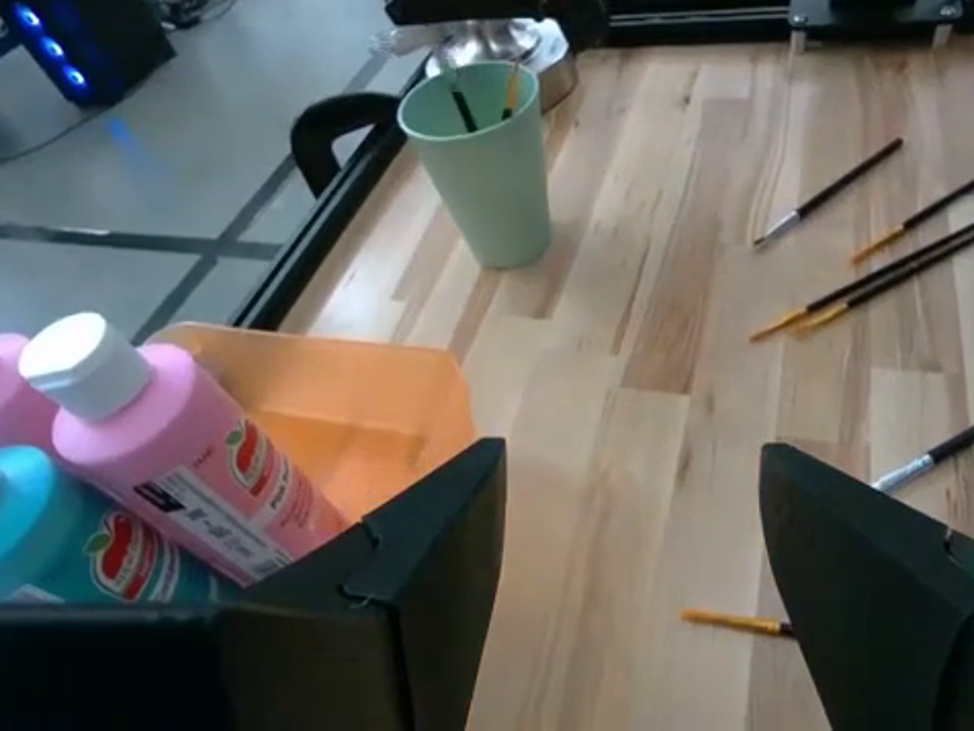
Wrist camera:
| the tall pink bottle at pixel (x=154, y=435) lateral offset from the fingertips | left by 14.4 cm |
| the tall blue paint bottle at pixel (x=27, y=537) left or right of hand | left |
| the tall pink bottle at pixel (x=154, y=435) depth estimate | 20.9 cm |
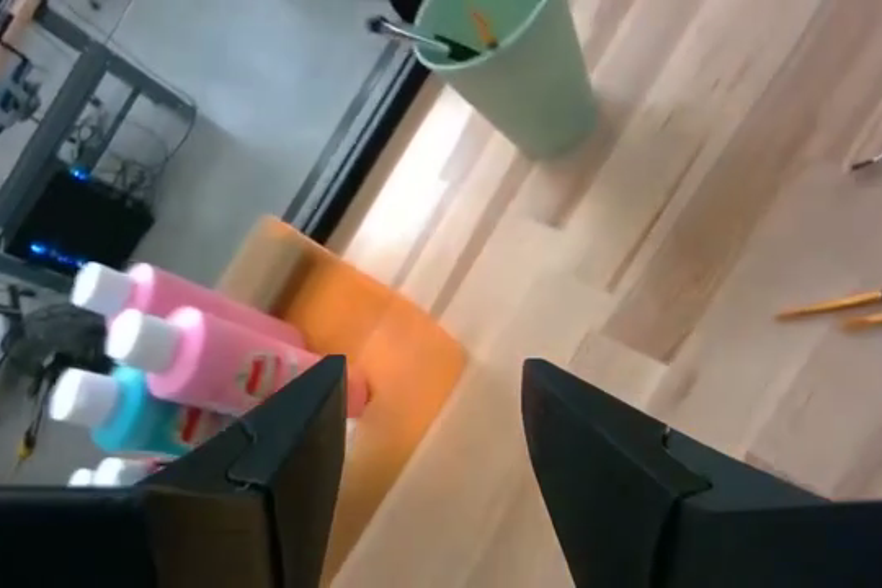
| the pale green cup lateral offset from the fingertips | right by 6.3 cm |
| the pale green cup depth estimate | 27.8 cm |
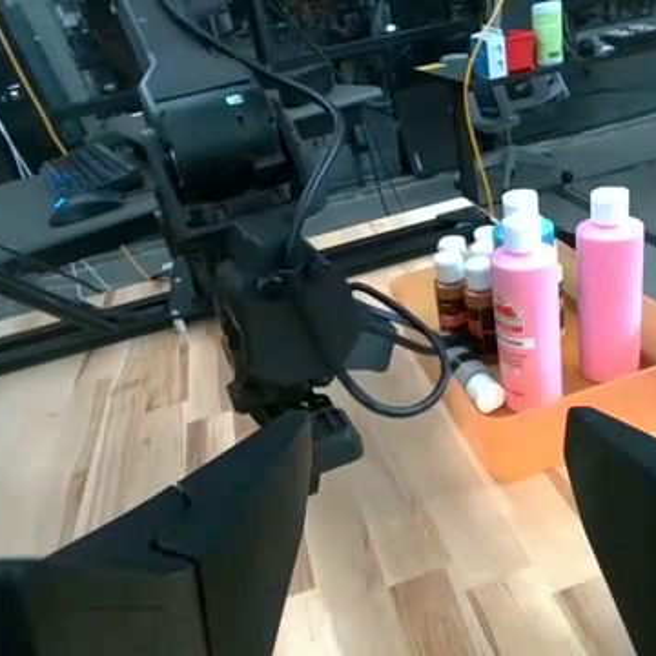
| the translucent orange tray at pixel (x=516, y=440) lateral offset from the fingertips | right by 7.4 cm |
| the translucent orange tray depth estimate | 40.5 cm |
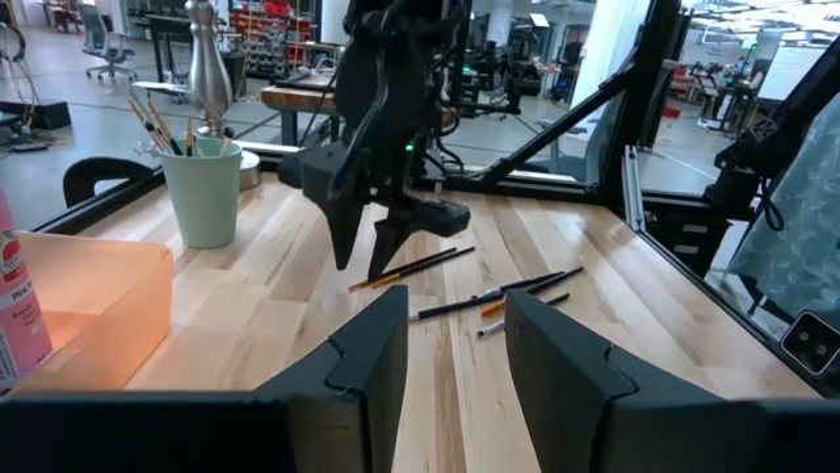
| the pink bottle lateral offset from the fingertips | left by 25.6 cm |
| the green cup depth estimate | 43.4 cm |
